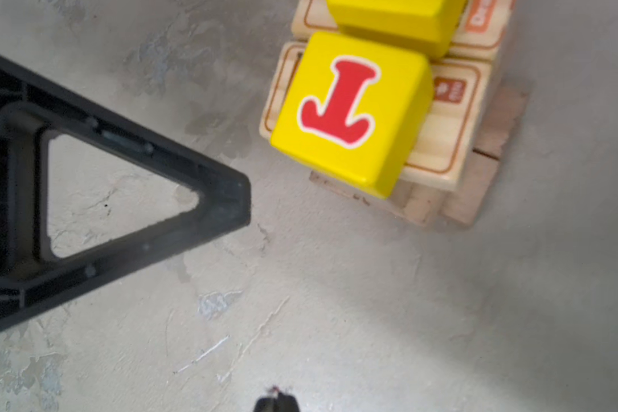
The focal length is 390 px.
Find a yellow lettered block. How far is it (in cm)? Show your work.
Position in the image: (355, 108)
Opposite edges: (327, 173), (381, 44)
Size in the image = sqrt((381 - 327)^2 + (173 - 44)^2) = 140 px
Real size ≈ 3.0 cm
Distance = focal length * real size / size in the image = 390 * 3.0 / 140 = 8.4 cm
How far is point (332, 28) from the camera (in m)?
0.116
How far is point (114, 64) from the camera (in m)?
0.272
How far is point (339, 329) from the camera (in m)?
0.174
